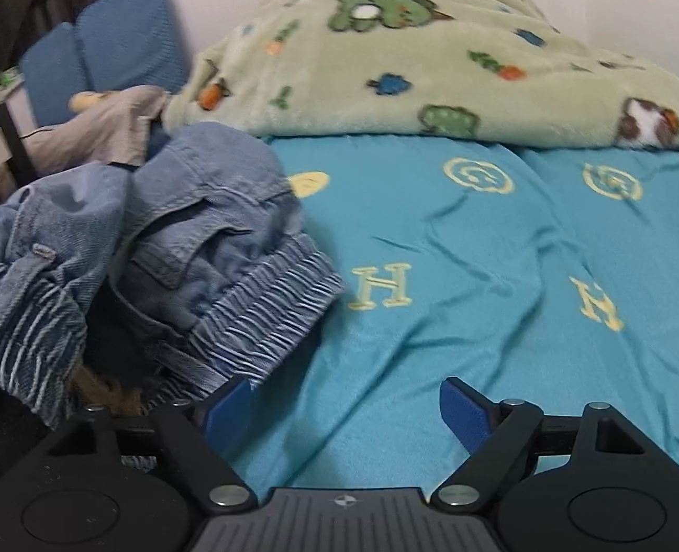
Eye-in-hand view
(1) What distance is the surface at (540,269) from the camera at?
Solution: 10.1 inches
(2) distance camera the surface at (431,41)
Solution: 18.8 inches
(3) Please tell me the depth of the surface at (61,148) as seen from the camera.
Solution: 28.8 inches
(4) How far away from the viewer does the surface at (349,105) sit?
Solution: 19.1 inches
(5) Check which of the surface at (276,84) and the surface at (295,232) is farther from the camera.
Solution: the surface at (276,84)
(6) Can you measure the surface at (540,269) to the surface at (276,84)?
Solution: 18.0 inches
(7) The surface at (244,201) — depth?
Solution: 9.0 inches
